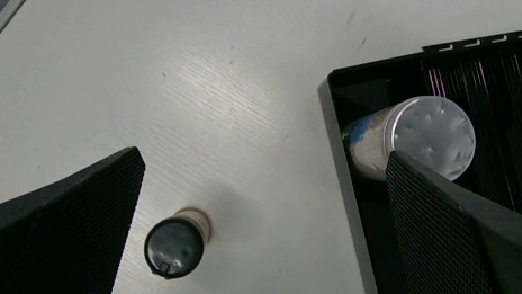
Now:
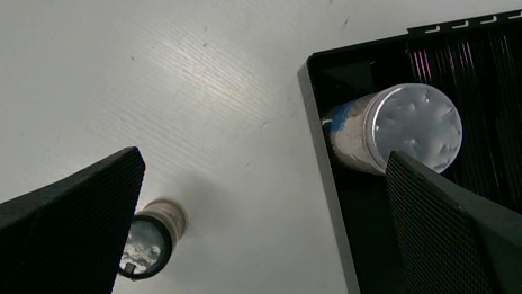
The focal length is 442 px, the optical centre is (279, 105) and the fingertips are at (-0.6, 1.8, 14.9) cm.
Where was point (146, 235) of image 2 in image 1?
[179, 236]
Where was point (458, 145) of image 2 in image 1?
[472, 153]
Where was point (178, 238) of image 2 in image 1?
[206, 242]
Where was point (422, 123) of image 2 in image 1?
[438, 132]
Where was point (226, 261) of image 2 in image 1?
[250, 268]
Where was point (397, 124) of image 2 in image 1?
[415, 133]
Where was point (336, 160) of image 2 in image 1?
[356, 171]
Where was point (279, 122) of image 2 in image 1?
[300, 135]
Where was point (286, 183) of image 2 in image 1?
[307, 192]
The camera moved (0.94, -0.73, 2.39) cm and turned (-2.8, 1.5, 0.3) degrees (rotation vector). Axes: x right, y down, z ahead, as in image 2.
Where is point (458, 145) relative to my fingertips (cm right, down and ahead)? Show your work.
In image 1: (472, 153)
Lens distortion: small
Without the rotation = (472, 153) rotated by (2.8, -1.5, -0.3) degrees = (458, 130)
Parallax in y = 130 - 145 = -15 px
Pixels from centre = 130 - 105 = 25 px
Depth = (focal length * move down - pixels from centre * move ahead) / parallax = (442 * (-0.73) - 25 * 2.39) / (-15) = (-322.66 - 59.75) / (-15) = -382.41 / (-15) = 25.5 cm
Right of the camera = (x - centre x) * depth / focal length = (458 - 279) * 25.5 / 442 = 10.3 cm
Down from the camera = (y - centre y) * depth / focal length = (145 - 105) * 25.5 / 442 = 2.3 cm
From the fingertips = (right, down, depth) - fingertips = (10.3, 2.3, 25.5) - (-0.6, 1.8, 14.9) = (10.9, 0.5, 10.6) cm
Between the fingers? no
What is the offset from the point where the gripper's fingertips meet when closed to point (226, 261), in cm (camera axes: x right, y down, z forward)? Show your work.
In image 1: (250, 268)
Lens distortion: small
Without the rotation = (250, 268) rotated by (2.8, -1.5, -0.3) degrees = (240, 244)
Parallax in y = 244 - 261 = -17 px
Pixels from centre = 244 - 105 = 139 px
Depth = (focal length * move down - pixels from centre * move ahead) / parallax = (442 * (-0.73) - 139 * 2.39) / (-17) = (-322.66 - 332.21) / (-17) = -654.87 / (-17) = 38.5 cm
Right of the camera = (x - centre x) * depth / focal length = (226 - 279) * 38.5 / 442 = -4.6 cm
Down from the camera = (y - centre y) * depth / focal length = (261 - 105) * 38.5 / 442 = 13.6 cm
From the fingertips = (right, down, depth) - fingertips = (-4.6, 13.6, 38.5) - (-0.6, 1.8, 14.9) = (-4.0, 11.8, 23.6) cm
Between the fingers? no
